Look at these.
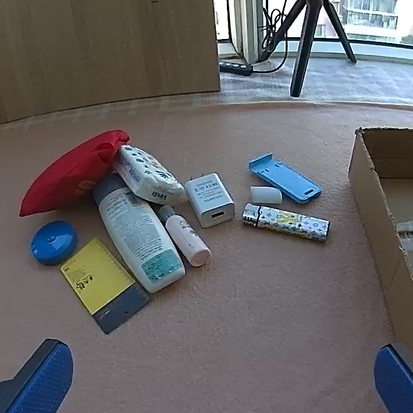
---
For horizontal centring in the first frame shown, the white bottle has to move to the right.
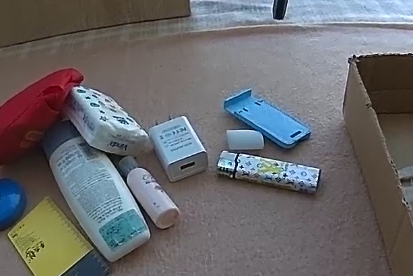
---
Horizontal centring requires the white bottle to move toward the right.
